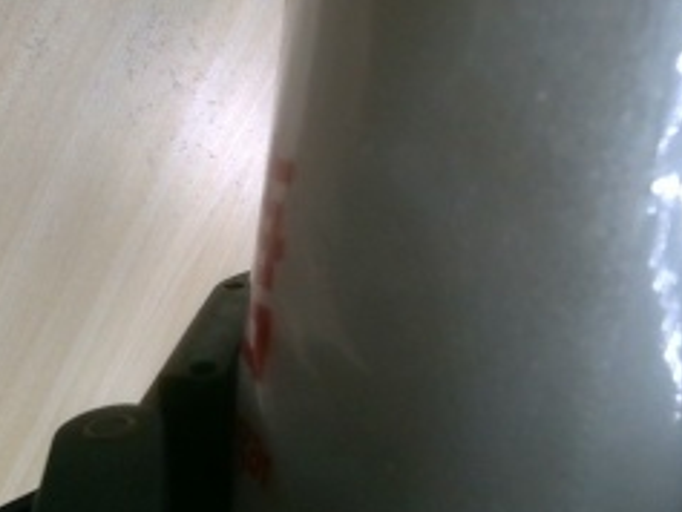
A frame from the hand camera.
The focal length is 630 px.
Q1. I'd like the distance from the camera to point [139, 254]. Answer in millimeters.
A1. 273 millimeters.

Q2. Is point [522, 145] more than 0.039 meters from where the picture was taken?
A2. Yes.

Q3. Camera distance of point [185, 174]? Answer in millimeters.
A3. 274 millimeters.

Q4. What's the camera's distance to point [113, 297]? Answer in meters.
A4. 0.271 meters.

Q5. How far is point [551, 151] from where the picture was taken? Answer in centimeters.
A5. 5.5 centimeters.

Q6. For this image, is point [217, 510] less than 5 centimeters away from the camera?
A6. No.

